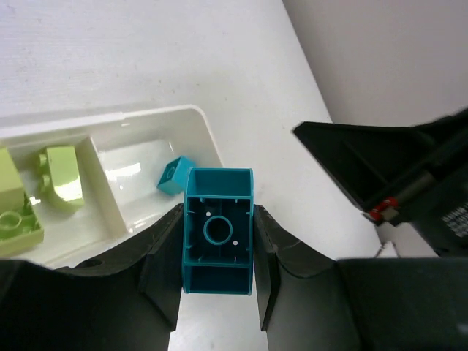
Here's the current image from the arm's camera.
If the gripper always grabs whichever remaining object is closest to the camera, would it grab the yellow-green lego @ column 61, row 183 earlier than the blue lego @ column 218, row 201? Format: JSON

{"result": "no"}

Drawing a vertical divider line midway between the blue lego @ column 218, row 201 and the yellow-green lego @ column 61, row 183, which side of it is the yellow-green lego @ column 61, row 183 on, left or right? Format: JSON

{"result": "left"}

To avoid crossing, the arm entering from the image's left edge should take which object, the yellow-green lego @ column 61, row 183 or the blue lego @ column 218, row 201? Format: JSON

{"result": "the yellow-green lego"}

